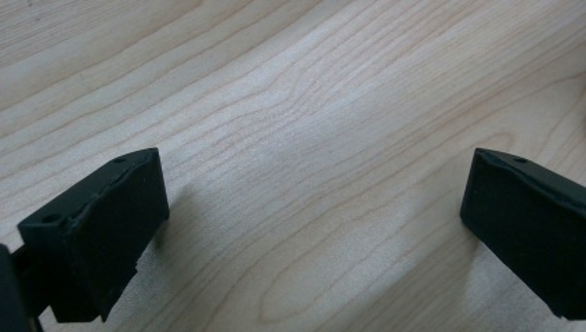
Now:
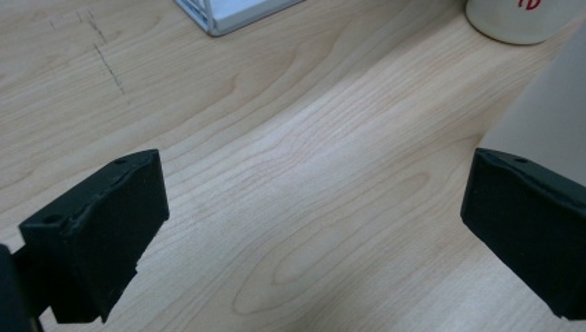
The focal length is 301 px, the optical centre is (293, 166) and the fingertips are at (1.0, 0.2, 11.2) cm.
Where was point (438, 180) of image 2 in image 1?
[530, 144]
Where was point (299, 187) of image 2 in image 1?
[304, 154]
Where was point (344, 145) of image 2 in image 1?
[377, 88]
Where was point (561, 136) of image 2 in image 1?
out of view
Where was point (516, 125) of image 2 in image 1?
out of view
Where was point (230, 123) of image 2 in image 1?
[195, 52]
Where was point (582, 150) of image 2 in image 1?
out of view
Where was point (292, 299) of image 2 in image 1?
out of view
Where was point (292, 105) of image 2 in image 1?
[294, 25]
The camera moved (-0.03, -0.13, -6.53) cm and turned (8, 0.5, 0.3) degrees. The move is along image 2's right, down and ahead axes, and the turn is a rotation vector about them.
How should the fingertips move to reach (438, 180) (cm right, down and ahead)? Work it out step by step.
Match in image 1: (530, 144)
Lens distortion: small
With the camera's turn undone = (530, 144) rotated by (-8, -0.5, -0.3) degrees = (526, 185)
Shift in x = 526 − 438 = 88 px
Pixels from centre = 526 − 293 = 233 px
Depth = (focal length × move right − pixels from centre × move ahead) ÷ shift = (301 × (-0.03) − 233 × (-6.53)) ÷ 88 = (-9.03 − (-1521.49)) ÷ 88 = 1512.46 ÷ 88 = 17.2 cm
Right of the camera = (x − centre x) × depth ÷ focal length = (438 − 293) × 17.2 ÷ 301 = 8.3 cm
Down from the camera = (y − centre y) × depth ÷ focal length = (180 − 166) × 17.2 ÷ 301 = 0.8 cm
From the fingertips = (right, down, depth) − fingertips = (8.3, 0.8, 17.2) − (1.0, 0.2, 11.2) = (7.3, 0.6, 6.0) cm
Is that point where the fingertips would close? no
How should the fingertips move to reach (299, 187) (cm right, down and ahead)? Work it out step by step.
Match in image 1: (304, 154)
Lens distortion: small
With the camera's turn undone = (304, 154) rotated by (-8, -0.5, -0.3) degrees = (301, 196)
Shift in y = 196 − 187 = 9 px, too small to triangulate
Estimated depth ≈ 16.9 cm
Right of the camera = (x − centre x) × depth ÷ focal length = (299 − 293) × 16.9 ÷ 301 = 0.3 cm
Down from the camera = (y − centre y) × depth ÷ focal length = (187 − 166) × 16.9 ÷ 301 = 1.2 cm
From the fingertips = (right, down, depth) − fingertips = (0.3, 1.2, 16.9) − (1.0, 0.2, 11.2) = (-0.7, 1.0, 5.7) cm
Is that point where the fingertips would close? no
